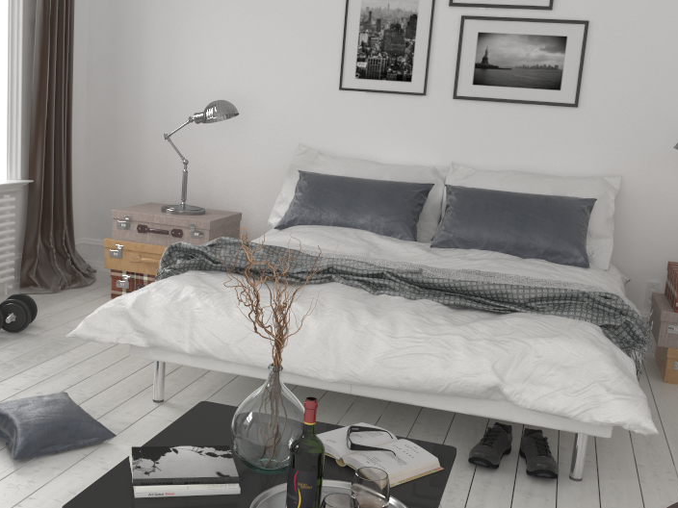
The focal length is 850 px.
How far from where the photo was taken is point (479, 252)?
457 cm

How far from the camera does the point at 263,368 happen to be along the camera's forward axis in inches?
127

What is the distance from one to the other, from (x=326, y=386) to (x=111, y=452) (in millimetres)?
825

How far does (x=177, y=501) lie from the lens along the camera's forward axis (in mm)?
2019

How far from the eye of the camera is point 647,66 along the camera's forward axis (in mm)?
4906

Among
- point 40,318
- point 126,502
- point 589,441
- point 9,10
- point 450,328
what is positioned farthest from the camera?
point 9,10

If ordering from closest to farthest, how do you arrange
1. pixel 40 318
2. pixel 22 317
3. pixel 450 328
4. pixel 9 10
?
1. pixel 450 328
2. pixel 22 317
3. pixel 40 318
4. pixel 9 10

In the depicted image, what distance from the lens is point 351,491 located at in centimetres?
202

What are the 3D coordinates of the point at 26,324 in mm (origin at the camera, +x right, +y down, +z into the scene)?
(-1606, 364, 4318)

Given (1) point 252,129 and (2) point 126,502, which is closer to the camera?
(2) point 126,502

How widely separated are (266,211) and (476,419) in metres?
2.42

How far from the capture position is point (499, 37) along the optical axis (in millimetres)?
5075

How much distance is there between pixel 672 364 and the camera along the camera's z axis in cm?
442

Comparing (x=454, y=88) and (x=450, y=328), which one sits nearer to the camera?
(x=450, y=328)

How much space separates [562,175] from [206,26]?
2.44 metres

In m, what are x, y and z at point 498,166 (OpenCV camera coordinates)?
(0.96, -0.52, 5.19)

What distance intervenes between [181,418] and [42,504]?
1.70ft

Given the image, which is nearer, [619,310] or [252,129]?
[619,310]

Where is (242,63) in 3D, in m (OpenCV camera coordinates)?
(-0.63, -1.24, 5.50)

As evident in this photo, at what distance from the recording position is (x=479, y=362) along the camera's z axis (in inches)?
118

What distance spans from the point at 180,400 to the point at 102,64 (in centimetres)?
305

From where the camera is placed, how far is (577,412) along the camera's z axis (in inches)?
113

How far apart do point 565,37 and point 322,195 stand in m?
1.68
